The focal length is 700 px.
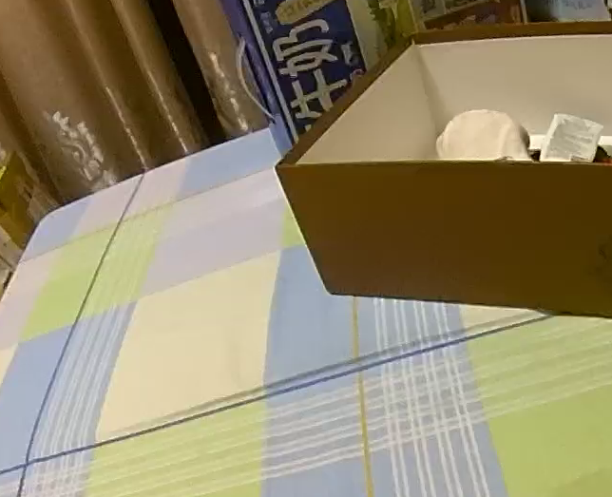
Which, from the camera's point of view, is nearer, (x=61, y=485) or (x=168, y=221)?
(x=61, y=485)

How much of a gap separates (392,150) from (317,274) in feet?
0.448

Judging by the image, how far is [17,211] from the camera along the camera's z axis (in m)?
1.306

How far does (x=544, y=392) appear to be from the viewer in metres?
0.406

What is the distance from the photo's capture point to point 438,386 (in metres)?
0.442

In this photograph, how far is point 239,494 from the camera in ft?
1.404

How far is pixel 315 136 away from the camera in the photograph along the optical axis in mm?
540

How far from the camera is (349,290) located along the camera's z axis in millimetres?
545

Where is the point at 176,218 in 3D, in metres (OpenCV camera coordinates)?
(-0.141, -0.037, 0.771)

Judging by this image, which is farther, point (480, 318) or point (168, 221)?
point (168, 221)

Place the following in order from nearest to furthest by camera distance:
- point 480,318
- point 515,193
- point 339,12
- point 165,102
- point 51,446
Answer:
point 515,193 < point 480,318 < point 51,446 < point 339,12 < point 165,102

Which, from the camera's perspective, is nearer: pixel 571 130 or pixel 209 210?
pixel 571 130

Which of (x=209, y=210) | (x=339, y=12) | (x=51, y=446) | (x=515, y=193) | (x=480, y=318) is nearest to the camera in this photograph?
(x=515, y=193)

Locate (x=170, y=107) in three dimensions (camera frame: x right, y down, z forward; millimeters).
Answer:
(-346, -359, 1753)

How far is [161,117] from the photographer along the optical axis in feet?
5.854

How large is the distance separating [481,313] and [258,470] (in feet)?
0.608

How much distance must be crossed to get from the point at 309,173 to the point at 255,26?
214 millimetres

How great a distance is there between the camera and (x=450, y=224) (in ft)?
1.487

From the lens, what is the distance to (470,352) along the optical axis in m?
0.456

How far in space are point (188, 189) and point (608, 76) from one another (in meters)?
0.468

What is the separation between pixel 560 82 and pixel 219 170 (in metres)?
0.397

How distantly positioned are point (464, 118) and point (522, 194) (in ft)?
0.638

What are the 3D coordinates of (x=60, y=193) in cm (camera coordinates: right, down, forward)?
(-71.0, -18.5, 197.7)
